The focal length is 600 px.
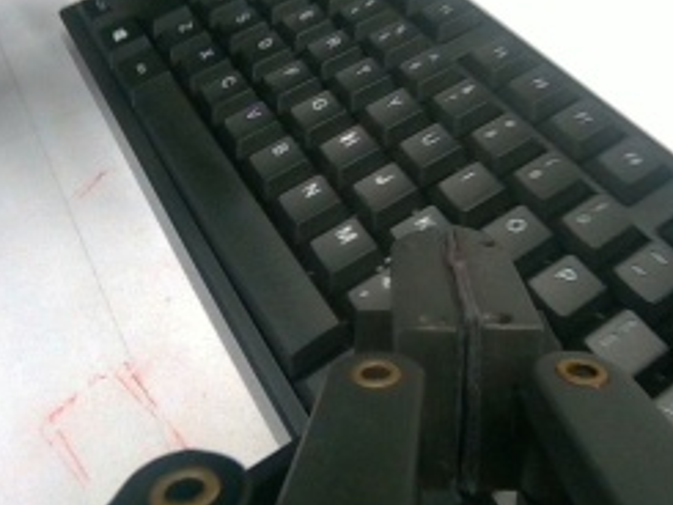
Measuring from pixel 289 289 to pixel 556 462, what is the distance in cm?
9.9

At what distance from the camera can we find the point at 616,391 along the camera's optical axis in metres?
0.065

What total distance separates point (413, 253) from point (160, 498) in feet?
0.186

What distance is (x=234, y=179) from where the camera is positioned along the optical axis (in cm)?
17.7

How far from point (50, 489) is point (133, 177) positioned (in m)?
0.100

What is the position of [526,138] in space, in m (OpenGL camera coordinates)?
(0.054, 0.033, -0.166)

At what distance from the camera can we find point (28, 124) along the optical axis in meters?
0.229

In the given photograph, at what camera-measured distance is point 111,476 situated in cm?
15.2

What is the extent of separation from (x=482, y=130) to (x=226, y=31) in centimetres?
10.2

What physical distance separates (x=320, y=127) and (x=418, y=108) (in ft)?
0.100

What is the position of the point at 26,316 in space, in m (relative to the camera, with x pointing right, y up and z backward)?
(-0.090, -0.019, -0.182)

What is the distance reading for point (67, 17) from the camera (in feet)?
0.786

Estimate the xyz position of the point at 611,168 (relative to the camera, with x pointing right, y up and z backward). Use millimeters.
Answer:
(74, 23, -155)

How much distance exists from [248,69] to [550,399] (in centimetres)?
16.9

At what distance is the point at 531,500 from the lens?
0.073 meters

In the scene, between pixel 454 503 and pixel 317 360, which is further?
pixel 317 360

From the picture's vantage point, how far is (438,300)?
84mm

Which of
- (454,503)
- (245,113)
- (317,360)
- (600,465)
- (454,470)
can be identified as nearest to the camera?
(600,465)

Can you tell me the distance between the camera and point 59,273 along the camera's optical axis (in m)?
0.190

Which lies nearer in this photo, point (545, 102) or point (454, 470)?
point (454, 470)

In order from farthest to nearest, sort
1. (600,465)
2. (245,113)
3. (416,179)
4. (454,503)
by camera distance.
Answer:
(245,113) → (416,179) → (454,503) → (600,465)

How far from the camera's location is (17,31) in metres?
0.265

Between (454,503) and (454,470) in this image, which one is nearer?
(454,470)
